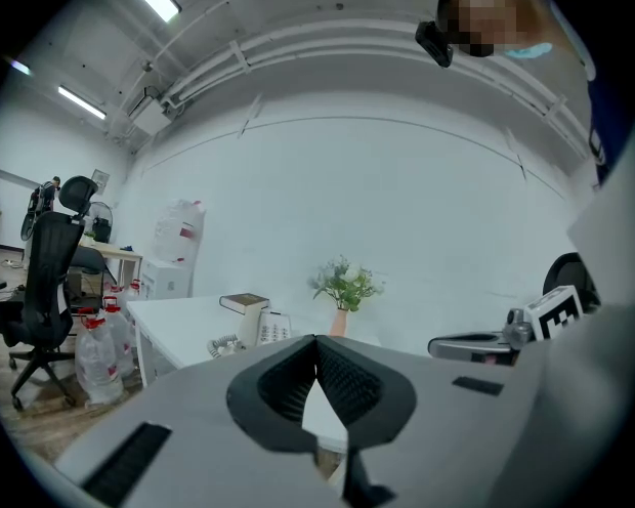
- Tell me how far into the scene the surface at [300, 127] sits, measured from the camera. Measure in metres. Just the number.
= 0.996
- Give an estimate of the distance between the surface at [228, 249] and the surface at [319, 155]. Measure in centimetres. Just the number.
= 86.5
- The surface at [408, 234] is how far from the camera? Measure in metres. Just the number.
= 0.734
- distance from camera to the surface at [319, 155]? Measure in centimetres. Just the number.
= 91.6
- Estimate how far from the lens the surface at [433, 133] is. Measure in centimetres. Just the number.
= 77.2
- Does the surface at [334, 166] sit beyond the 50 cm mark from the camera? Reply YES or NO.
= YES
